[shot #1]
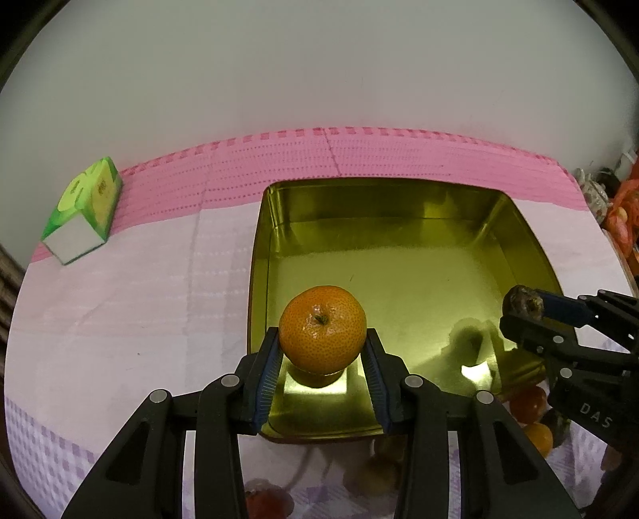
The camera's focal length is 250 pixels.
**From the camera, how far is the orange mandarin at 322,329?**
0.100 m

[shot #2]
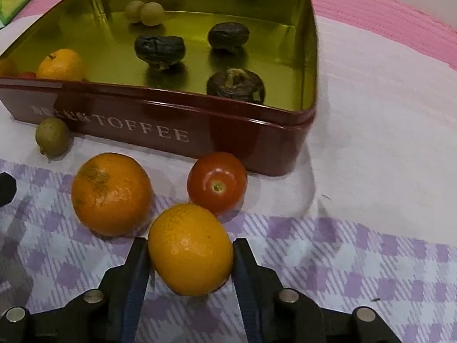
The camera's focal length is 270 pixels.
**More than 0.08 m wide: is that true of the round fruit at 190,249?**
no

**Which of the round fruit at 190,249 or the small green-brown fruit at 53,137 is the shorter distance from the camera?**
the round fruit

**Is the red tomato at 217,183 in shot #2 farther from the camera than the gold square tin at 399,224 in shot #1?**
no

